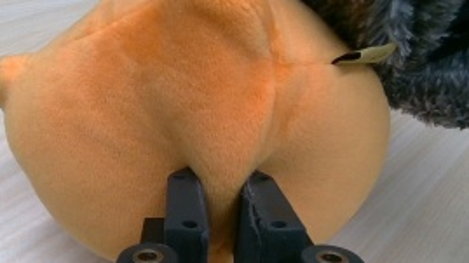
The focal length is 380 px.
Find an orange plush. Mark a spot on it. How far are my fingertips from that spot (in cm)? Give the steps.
Where the fingertips would meet: at (217, 206), depth ≈ 11.4 cm
Orange plush: at (189, 80), depth ≈ 8.9 cm
Forward = object depth - fingertip depth = 8.9 - 11.4 = -2.5 cm
Right of the fingertips ≈ -0.9 cm
Down from the fingertips ≈ -3.1 cm
Straight-line distance = sqrt(forward^2 + right^2 + down^2) = sqrt((-2.5)^2 + (-0.9)^2 + (-3.1)^2) = 4.1 cm
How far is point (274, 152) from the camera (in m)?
0.100
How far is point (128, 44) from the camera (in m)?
0.092
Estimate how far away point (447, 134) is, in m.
0.263
